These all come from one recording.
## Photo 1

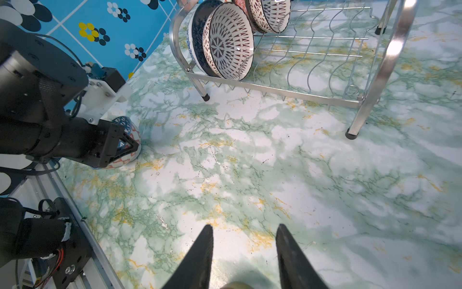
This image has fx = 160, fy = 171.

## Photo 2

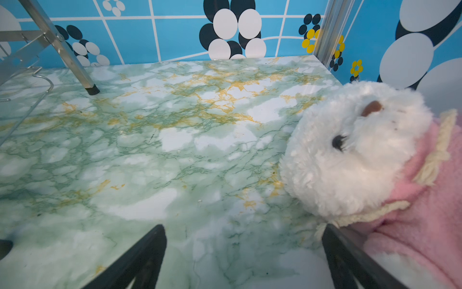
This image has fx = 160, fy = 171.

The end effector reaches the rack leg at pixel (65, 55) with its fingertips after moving 25.4cm to the left, 8.8cm up and 19.4cm forward.
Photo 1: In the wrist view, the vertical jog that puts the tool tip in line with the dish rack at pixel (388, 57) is 8.7cm up.
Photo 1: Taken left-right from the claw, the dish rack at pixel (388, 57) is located 14.4cm to the right.
